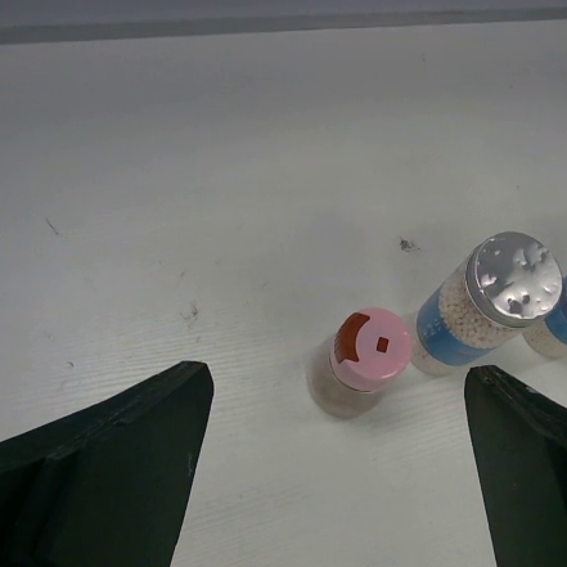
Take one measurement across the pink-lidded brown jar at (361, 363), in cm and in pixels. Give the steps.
Real size ≈ 4.4 cm
Opposite edges: (333, 335), (384, 386)
Apparent size = √((384 - 333)² + (386 - 335)²) = 72 px
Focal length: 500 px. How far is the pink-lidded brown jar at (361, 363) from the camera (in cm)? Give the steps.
Distance from the camera = focal length · real size / apparent size = 500 · 4.4 / 72 = 30.6 cm
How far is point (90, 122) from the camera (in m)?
0.43
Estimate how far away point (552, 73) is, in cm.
56.3
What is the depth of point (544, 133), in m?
0.53
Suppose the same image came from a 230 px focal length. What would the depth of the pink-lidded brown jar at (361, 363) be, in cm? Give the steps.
Distance from the camera = focal length · real size / apparent size = 230 · 4.4 / 72 = 14.1 cm
